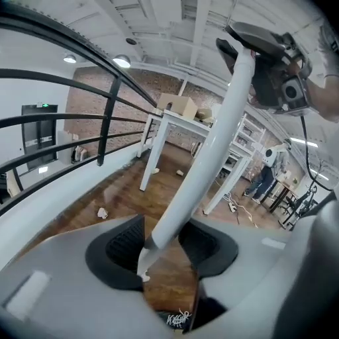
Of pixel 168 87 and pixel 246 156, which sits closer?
pixel 246 156

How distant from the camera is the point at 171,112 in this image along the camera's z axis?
0.652 metres

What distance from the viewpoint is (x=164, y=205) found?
920mm

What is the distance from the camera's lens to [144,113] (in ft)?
11.087

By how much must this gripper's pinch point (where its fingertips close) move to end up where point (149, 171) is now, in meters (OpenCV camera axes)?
(-0.179, -0.029, 0.779)

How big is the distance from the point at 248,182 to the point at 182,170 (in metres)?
3.393

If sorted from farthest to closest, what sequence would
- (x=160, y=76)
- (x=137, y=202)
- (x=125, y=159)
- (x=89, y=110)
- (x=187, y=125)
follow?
(x=89, y=110) > (x=160, y=76) > (x=125, y=159) > (x=137, y=202) > (x=187, y=125)

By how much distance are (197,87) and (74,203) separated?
422.5 centimetres

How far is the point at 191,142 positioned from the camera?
144.85 inches

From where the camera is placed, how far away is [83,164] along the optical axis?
60.8cm

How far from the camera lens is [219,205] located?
4.287 ft

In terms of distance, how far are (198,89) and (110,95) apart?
11.545ft

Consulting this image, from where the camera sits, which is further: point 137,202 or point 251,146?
point 251,146

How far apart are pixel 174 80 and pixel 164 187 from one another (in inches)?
146.12

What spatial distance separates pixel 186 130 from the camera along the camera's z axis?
105.9cm

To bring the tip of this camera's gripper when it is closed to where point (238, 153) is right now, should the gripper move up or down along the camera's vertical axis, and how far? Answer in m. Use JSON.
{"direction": "up", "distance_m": 0.183}

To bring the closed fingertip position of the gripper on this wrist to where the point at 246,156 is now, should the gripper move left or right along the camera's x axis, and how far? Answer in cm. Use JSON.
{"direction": "right", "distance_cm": 67.7}

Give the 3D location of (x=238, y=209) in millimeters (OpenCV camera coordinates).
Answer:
(1127, 648, 1416)

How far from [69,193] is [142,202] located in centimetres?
57.8

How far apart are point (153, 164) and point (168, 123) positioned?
0.362 meters

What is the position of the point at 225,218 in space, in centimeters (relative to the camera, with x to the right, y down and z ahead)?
(70.3, 60.4, 111.1)

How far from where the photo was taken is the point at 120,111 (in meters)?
3.354

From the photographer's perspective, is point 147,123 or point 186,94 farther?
point 186,94

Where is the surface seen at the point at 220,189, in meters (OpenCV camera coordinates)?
(0.502, 0.200, 0.939)

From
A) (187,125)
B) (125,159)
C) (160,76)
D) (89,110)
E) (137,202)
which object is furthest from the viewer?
(89,110)

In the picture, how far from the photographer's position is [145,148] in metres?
2.069

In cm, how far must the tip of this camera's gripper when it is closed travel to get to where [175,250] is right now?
69.4
